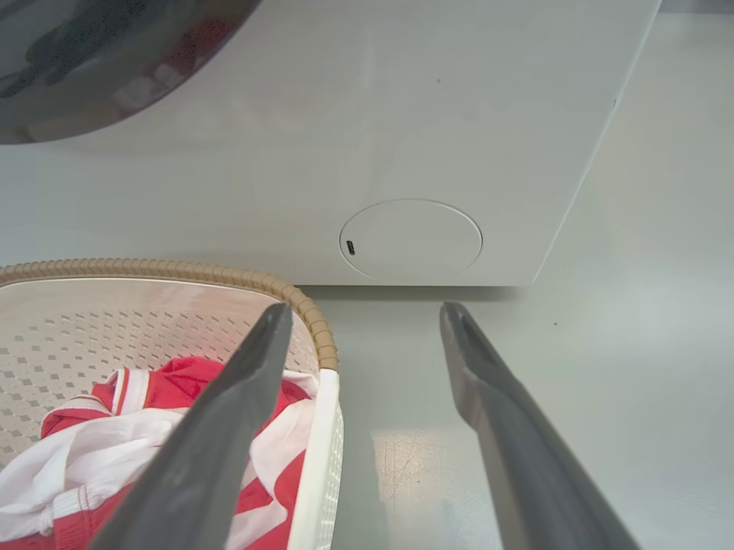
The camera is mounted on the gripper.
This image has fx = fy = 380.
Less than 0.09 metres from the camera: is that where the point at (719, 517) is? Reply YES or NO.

NO.

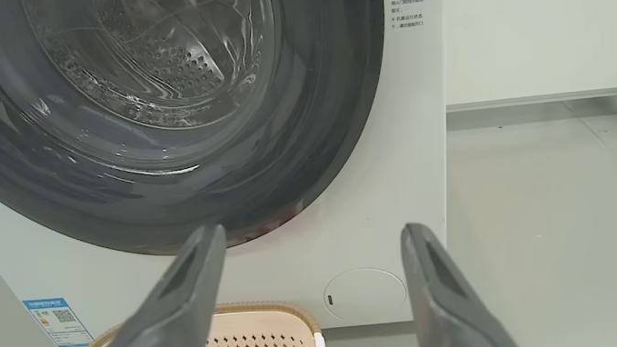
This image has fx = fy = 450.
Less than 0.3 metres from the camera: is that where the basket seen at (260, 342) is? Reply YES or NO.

NO.

